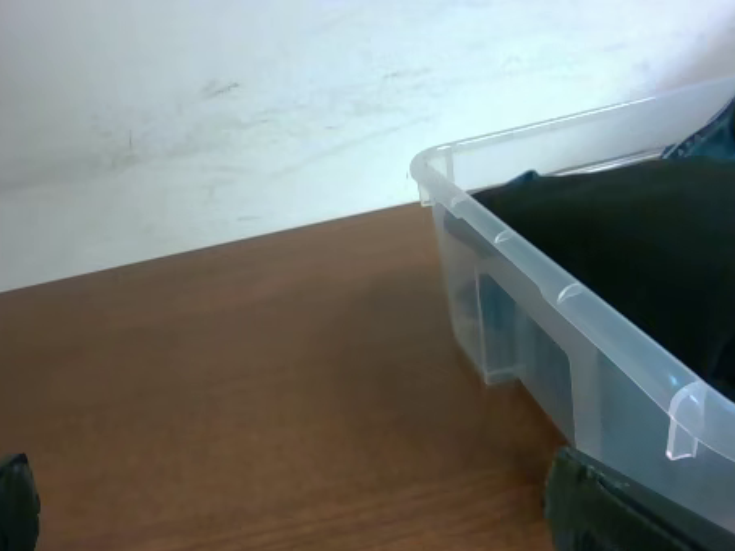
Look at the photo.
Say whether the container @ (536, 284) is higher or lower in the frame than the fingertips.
Higher.

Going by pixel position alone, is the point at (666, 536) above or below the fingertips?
Below.

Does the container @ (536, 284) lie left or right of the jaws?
Right!

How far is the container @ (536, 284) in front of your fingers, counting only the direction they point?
About 11.1 centimetres.

